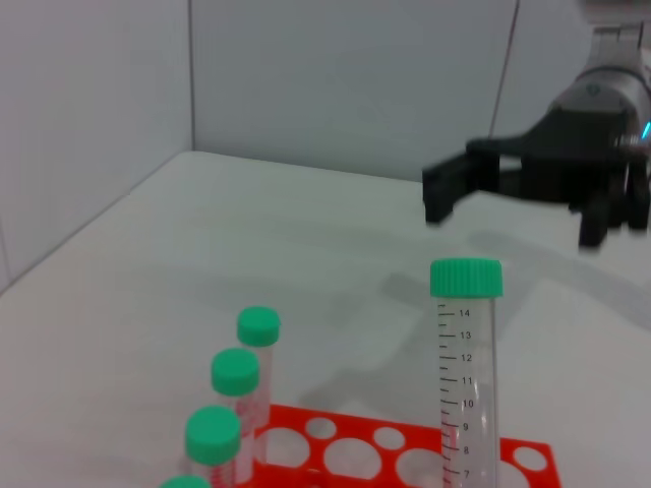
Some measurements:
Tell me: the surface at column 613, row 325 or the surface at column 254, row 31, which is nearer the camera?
surface at column 613, row 325
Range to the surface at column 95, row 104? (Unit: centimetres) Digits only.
57.5
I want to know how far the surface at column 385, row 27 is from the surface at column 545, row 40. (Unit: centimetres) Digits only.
18.0
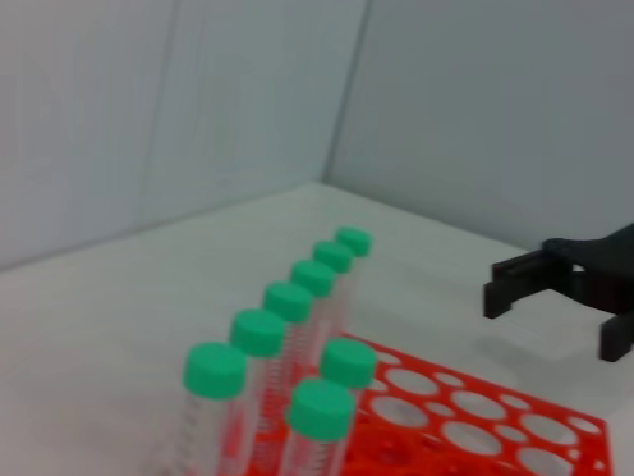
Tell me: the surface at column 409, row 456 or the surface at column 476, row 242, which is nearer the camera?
surface at column 409, row 456
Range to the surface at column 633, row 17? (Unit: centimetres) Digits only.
82.7
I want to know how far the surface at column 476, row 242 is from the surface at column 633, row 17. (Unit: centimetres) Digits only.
28.8
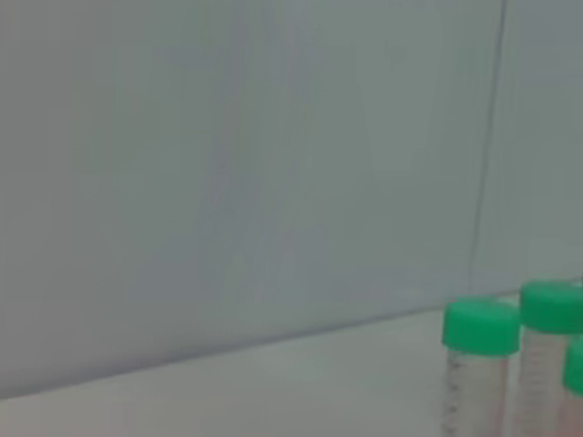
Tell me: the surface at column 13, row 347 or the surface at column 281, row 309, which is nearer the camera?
surface at column 13, row 347
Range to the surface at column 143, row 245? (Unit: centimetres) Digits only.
57.6
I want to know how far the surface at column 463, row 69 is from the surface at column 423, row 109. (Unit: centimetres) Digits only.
3.7
